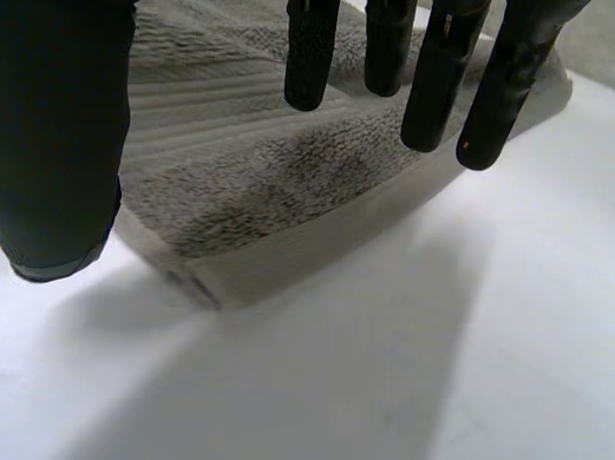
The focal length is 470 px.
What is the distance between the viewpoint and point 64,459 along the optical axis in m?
0.100

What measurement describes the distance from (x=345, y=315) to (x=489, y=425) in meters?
0.051

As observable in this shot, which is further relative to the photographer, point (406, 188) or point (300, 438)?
point (406, 188)

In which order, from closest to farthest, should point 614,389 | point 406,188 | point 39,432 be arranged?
point 39,432
point 614,389
point 406,188

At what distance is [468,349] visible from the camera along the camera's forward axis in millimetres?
150

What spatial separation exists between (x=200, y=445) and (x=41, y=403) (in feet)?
0.124

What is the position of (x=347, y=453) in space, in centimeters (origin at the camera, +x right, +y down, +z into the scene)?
(1.0, 5.5, 11.4)

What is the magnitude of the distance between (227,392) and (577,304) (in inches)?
5.65

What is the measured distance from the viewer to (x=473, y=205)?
219 millimetres

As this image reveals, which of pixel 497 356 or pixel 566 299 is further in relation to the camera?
pixel 566 299

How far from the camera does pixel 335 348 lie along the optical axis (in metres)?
0.137

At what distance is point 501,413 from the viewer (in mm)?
135

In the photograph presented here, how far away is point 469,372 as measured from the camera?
5.64 inches

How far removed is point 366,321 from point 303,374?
2.9cm

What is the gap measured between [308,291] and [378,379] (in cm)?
3.5

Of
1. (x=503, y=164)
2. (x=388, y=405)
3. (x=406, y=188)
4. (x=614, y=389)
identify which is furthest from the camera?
(x=503, y=164)

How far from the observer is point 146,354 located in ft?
0.397

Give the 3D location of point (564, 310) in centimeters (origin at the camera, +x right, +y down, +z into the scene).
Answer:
(9.9, 3.1, 17.9)

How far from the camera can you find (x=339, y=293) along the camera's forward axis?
153 millimetres

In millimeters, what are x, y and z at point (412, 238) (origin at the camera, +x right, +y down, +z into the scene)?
(42, 3, 185)

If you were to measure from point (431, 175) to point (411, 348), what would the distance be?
10.5cm

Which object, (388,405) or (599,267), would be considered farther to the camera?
(599,267)

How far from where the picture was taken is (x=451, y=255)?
0.185 meters
